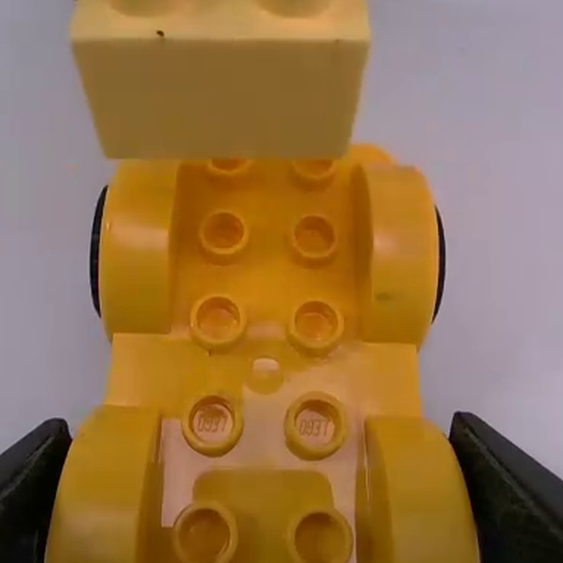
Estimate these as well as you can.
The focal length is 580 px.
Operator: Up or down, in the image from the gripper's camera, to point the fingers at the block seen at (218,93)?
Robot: up
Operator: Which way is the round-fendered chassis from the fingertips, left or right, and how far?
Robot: left: 2.0 cm
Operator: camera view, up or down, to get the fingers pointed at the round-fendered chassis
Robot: up
